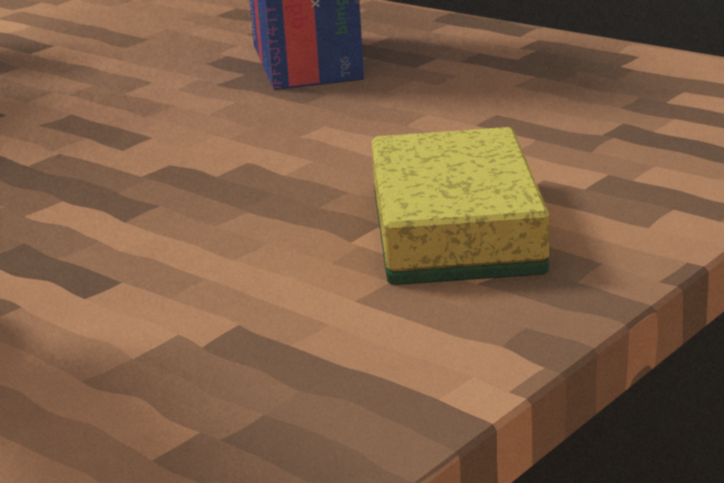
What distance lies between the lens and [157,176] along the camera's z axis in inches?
28.50

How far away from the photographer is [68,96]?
853mm

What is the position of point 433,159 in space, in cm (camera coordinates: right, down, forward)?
(3.3, -3.7, 64.5)

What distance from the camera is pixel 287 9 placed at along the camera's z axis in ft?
2.699

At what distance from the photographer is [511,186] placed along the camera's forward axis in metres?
0.611

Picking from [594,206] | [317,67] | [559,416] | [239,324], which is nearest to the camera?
[559,416]

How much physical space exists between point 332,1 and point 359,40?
29mm

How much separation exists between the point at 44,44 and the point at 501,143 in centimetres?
42.1

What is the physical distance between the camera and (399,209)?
59.5cm

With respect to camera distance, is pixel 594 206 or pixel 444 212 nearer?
pixel 444 212

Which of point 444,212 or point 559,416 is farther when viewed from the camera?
point 444,212

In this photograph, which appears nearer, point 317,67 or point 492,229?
point 492,229

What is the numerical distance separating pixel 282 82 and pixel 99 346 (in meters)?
0.316

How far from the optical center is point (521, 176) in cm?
62.0

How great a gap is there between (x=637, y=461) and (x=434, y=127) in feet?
1.961

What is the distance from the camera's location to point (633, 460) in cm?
126.7

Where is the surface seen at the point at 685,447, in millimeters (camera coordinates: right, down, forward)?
(281, 179, 1223)

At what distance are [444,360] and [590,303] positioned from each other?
73mm

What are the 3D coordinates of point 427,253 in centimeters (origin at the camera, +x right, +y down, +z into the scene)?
(2.8, 0.5, 58.8)

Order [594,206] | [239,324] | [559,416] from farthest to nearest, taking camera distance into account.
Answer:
1. [594,206]
2. [239,324]
3. [559,416]

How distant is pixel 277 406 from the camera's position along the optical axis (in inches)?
20.11

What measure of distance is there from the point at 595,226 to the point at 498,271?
0.225 ft

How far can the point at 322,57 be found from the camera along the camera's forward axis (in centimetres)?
83.8
